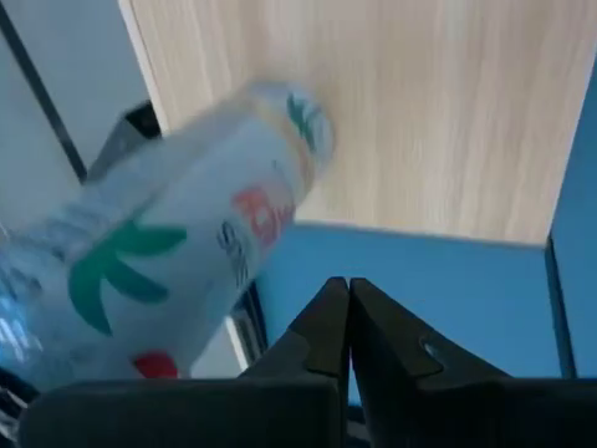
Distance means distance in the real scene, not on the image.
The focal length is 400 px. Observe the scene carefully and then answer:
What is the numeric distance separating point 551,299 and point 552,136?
0.137 metres

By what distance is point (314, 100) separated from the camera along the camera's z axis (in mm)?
178

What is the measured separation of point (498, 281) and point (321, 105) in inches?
6.43

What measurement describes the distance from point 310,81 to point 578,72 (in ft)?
0.327

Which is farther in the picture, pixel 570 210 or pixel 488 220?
pixel 570 210

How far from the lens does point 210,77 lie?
7.50 inches

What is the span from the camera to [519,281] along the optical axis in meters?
0.245

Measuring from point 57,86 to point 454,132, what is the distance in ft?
4.999

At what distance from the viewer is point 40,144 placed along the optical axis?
1.547 m

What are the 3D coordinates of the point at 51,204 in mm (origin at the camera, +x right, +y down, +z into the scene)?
(-1057, -82, 1745)

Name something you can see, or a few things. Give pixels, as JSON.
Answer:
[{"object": "pale can", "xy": [195, 237]}]

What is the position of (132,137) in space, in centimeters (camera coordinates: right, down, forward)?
(-26.5, -13.8, 65.0)

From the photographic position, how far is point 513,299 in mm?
253

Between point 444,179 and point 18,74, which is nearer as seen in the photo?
point 444,179

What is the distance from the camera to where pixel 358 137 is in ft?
0.591

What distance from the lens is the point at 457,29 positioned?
142 millimetres

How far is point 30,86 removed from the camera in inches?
54.78

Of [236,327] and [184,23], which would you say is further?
[236,327]
